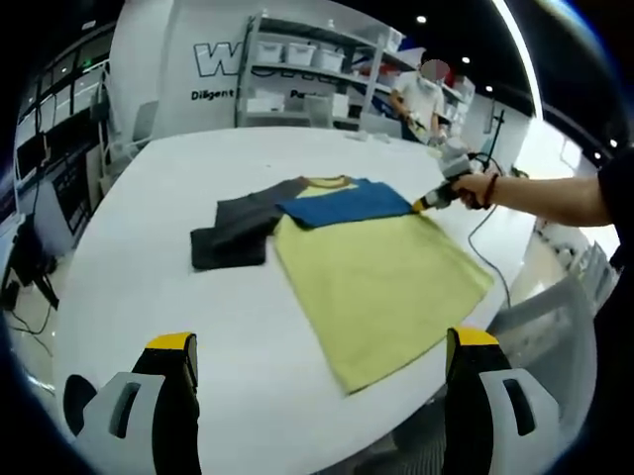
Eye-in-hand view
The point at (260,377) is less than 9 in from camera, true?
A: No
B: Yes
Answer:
B: Yes
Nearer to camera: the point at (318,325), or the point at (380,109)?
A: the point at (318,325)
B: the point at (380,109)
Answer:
A: the point at (318,325)
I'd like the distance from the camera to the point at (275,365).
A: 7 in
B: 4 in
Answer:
A: 7 in
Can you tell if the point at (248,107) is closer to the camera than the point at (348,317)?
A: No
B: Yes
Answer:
A: No
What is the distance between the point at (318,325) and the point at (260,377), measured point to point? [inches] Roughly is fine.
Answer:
3 in
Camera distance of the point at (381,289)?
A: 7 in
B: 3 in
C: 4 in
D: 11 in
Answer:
D: 11 in
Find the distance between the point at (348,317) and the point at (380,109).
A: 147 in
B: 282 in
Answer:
A: 147 in
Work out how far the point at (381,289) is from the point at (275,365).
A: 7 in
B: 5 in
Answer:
A: 7 in
